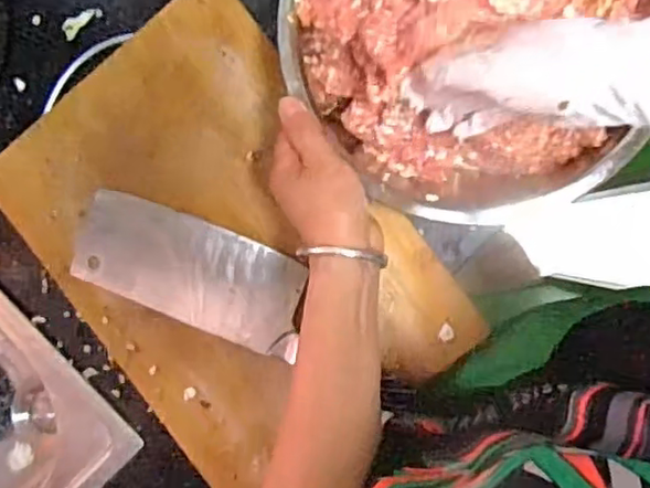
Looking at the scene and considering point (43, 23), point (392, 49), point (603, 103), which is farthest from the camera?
point (43, 23)

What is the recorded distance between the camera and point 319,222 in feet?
1.492

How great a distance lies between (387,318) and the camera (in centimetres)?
54.8

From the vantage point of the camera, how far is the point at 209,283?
1.846 feet

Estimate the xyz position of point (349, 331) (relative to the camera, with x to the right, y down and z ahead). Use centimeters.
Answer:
(1.4, 5.4, 43.0)

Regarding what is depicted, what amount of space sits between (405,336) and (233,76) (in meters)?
0.244

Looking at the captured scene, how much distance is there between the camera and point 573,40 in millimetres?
363

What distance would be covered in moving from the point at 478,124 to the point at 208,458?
13.07 inches

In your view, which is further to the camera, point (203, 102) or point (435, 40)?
point (203, 102)

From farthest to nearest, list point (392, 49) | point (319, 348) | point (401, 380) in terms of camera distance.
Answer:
point (401, 380) > point (392, 49) > point (319, 348)

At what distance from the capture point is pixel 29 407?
76.4 cm

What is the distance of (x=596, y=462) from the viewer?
30.3cm

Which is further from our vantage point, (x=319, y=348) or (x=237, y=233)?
(x=237, y=233)

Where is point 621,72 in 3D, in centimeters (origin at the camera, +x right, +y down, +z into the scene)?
(14.1, -8.1, 35.1)

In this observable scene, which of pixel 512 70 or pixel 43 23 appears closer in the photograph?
pixel 512 70

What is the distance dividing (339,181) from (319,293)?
0.073 meters

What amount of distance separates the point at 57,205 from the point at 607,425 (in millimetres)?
444

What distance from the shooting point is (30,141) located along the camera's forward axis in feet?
1.906

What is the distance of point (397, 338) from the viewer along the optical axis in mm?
545

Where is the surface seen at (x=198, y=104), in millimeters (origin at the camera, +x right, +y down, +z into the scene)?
(-103, -111, 574)

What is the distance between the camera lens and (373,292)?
17.67 inches

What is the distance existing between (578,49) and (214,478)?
0.412 meters

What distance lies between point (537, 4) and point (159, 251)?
32.6cm
